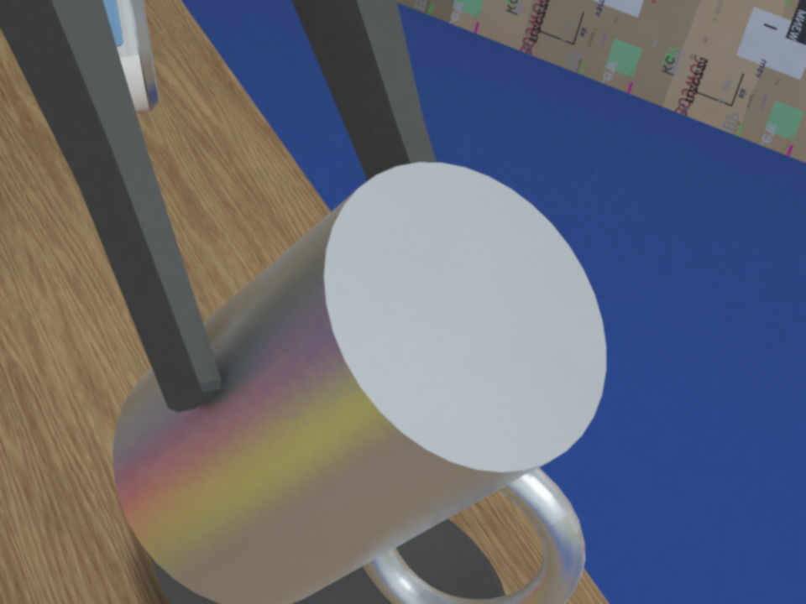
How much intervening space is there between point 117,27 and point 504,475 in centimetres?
47.9

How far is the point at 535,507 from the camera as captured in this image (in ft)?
1.441

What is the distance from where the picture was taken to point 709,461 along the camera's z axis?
104.35 inches

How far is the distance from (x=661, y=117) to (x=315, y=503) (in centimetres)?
335.4

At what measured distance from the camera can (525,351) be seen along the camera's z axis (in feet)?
1.391

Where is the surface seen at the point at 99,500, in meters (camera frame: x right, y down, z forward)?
(-0.153, 0.100, 0.957)

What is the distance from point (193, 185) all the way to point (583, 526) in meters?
1.273

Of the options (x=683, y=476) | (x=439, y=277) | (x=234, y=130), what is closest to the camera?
(x=439, y=277)

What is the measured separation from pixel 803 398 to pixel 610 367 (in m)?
0.310

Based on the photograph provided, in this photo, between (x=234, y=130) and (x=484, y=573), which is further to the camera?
(x=234, y=130)

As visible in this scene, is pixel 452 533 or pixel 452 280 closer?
pixel 452 280

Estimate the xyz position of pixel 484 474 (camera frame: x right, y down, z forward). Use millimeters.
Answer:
(17, 37, 407)

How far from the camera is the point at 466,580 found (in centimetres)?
94.7

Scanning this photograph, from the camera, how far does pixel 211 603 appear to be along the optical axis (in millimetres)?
897

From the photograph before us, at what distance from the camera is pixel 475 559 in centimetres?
95.5

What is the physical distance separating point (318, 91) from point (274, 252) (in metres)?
2.218

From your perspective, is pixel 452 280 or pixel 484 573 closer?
pixel 452 280

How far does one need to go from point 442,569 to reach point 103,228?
1.748 feet

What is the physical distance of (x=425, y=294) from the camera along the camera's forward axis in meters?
0.415

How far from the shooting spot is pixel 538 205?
3.232 meters

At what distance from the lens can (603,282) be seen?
3.044 meters

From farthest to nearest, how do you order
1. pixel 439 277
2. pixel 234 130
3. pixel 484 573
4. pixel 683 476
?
pixel 683 476
pixel 234 130
pixel 484 573
pixel 439 277

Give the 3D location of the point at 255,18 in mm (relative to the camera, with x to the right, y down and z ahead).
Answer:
(-282, -542, 3632)
